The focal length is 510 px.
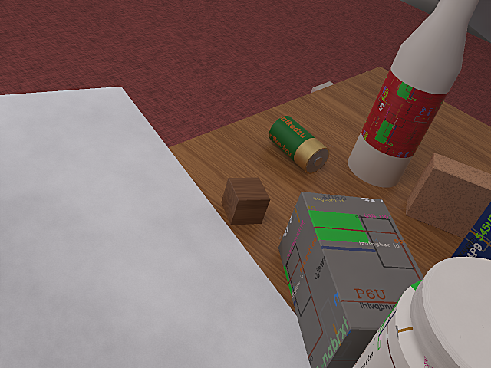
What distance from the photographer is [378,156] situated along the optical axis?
523 millimetres

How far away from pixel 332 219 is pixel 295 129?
17.6cm

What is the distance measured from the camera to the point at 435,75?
46.4 centimetres

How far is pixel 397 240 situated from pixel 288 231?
0.276 ft

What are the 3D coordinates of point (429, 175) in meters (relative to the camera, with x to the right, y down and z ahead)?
(0.174, -0.008, 0.483)

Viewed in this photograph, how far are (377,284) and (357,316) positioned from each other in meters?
0.035

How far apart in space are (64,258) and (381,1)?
4.553 metres

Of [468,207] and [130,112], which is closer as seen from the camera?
[468,207]

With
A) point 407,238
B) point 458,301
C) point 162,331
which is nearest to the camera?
point 458,301

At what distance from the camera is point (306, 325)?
0.358 metres

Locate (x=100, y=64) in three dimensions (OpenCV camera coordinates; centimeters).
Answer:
(-66.6, -55.0, 233.7)

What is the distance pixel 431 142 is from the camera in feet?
2.151

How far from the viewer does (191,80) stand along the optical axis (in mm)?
2431

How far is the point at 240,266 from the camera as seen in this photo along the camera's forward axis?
40.3 cm

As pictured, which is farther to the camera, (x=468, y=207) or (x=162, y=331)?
(x=468, y=207)

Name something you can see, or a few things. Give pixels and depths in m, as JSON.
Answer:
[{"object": "battery", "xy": [298, 144], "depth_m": 0.518}]

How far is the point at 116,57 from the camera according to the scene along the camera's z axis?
7.970 ft

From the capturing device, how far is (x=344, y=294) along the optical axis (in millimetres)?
318
